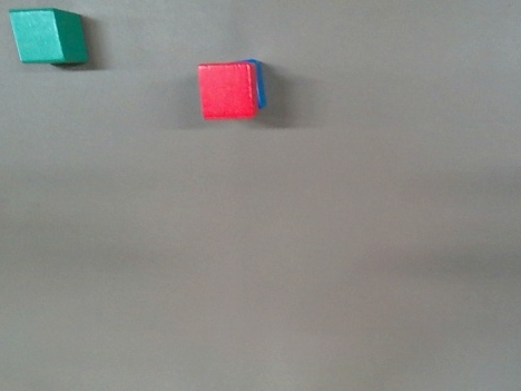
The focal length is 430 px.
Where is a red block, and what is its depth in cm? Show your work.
Position in the image: (227, 89)
Edge pixels: (227, 63), (230, 118)
Size in pixels = sqrt((230 - 227)^2 + (118 - 63)^2) = 55 px
Actual size ≈ 4.9 cm
Depth = focal length * actual size / size in pixels = 430 * 4.9 / 55 = 38.3 cm
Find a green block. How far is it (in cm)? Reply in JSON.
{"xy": [46, 36], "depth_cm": 43.7}
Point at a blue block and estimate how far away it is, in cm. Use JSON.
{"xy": [259, 87], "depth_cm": 44.8}
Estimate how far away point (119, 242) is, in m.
0.574
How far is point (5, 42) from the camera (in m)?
0.490
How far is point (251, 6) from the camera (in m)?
0.458
